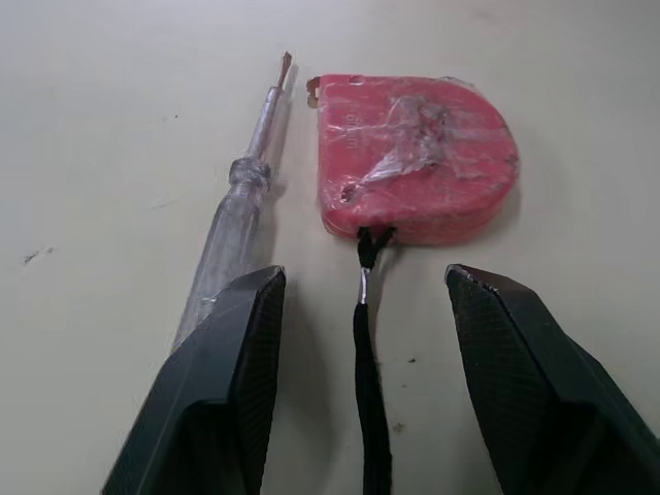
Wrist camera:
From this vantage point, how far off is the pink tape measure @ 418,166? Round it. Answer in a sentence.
The pink tape measure @ 418,166 is at a depth of 11 cm.

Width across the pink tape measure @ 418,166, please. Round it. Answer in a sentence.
Side to side, the width of the pink tape measure @ 418,166 is about 6 cm.

